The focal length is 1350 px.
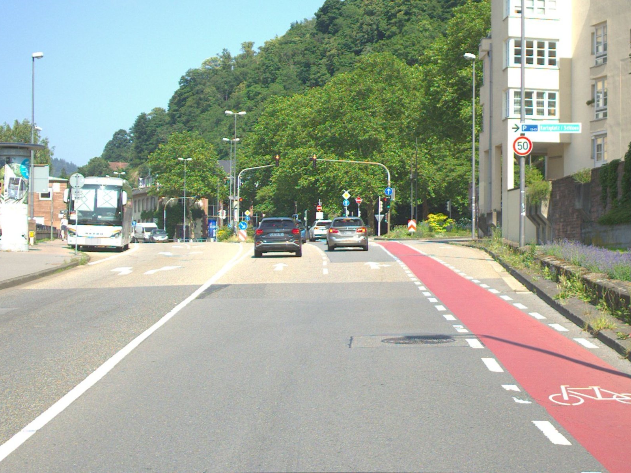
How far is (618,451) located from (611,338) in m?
6.85

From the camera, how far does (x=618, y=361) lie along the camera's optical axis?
13.6 metres

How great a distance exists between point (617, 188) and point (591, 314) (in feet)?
115

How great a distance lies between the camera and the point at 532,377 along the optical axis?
1243 cm

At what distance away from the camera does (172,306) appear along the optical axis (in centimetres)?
2247

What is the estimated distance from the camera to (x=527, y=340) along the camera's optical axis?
51.1 ft

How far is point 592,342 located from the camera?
1528 cm

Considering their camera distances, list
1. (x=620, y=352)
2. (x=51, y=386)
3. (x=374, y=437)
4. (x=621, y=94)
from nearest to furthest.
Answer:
1. (x=374, y=437)
2. (x=51, y=386)
3. (x=620, y=352)
4. (x=621, y=94)

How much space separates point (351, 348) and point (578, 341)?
2.64 meters

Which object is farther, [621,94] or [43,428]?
[621,94]

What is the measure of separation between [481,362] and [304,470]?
5.70 metres

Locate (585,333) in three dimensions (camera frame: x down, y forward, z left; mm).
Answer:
(1167, 16343, -3274)

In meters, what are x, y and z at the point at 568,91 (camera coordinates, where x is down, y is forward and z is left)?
(-7.69, 71.71, -13.44)

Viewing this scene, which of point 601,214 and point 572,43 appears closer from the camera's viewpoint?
point 601,214

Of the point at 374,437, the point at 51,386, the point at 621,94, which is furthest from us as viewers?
the point at 621,94

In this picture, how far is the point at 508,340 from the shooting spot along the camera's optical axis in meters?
15.7

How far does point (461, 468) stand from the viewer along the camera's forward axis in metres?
8.12

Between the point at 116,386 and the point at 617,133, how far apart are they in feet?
188

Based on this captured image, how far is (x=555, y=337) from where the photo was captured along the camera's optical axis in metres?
16.0

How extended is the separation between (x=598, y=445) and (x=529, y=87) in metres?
63.6

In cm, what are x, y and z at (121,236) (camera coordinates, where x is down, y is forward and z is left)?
(1, 6353, 912)

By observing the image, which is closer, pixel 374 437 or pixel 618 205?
pixel 374 437

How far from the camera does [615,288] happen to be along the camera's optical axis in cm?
1830
